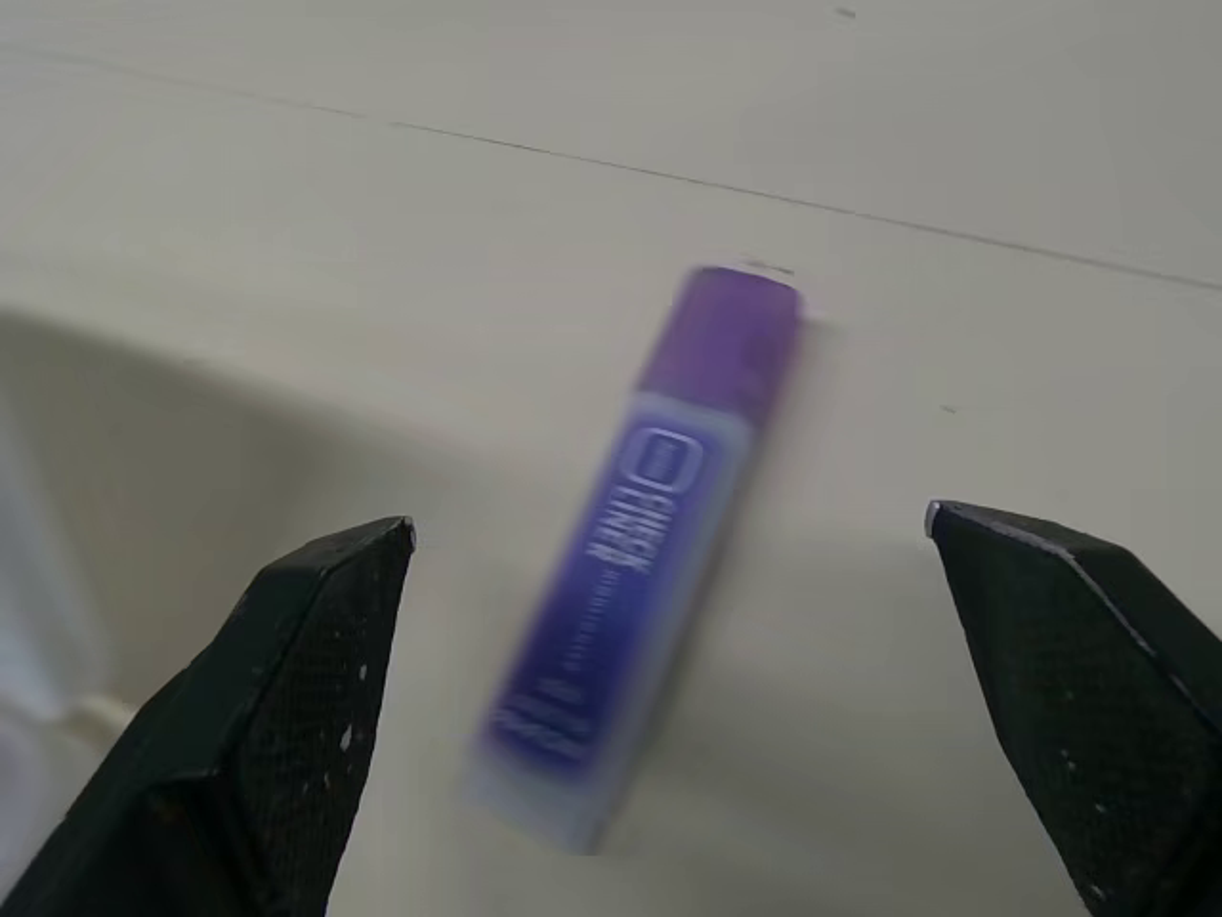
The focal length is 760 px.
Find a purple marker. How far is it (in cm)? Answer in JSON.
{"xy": [642, 545], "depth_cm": 13.3}
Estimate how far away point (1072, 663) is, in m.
0.072
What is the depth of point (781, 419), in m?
0.155
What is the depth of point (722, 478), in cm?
13.8
